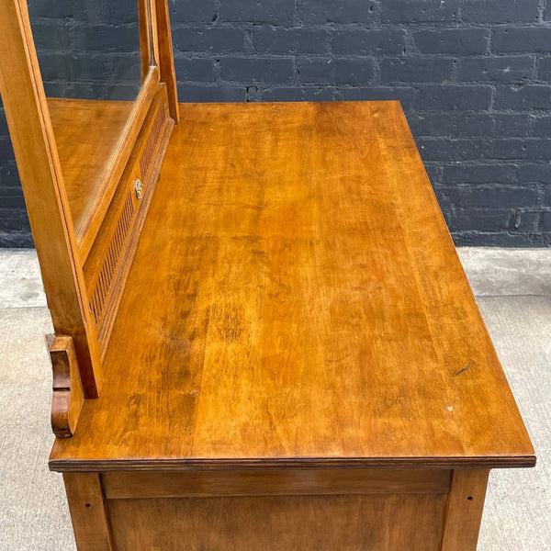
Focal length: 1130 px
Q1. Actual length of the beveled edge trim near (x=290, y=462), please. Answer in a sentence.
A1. The real-world length of the beveled edge trim near (x=290, y=462) comes to approximately 54 centimeters.

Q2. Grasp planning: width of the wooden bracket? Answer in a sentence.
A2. The width of the wooden bracket is 3 centimeters.

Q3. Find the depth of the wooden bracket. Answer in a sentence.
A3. In camera coordinates, the wooden bracket has a depth of 128 centimeters.

